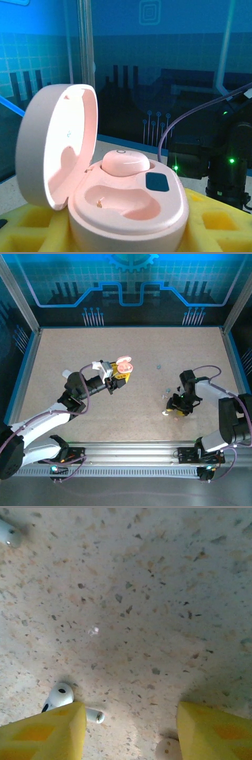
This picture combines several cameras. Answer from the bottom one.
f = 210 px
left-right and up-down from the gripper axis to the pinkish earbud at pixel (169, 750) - 19 mm to the right; 25 mm down
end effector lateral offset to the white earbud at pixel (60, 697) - 36 mm to the left
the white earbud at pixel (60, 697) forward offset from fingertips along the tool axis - 11 mm
